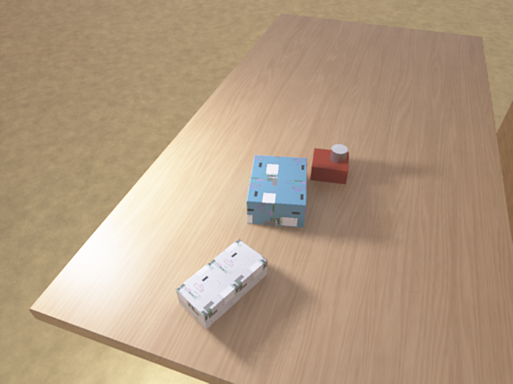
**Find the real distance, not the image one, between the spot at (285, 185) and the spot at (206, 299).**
25 cm.

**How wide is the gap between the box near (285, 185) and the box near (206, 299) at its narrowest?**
7 cm.

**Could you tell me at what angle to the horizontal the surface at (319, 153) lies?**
0 degrees.

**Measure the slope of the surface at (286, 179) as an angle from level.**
0 degrees.

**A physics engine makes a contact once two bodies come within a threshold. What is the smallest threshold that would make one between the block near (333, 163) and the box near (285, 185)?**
1 cm.

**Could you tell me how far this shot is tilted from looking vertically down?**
47 degrees.

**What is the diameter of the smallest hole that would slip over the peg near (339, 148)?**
3 cm.

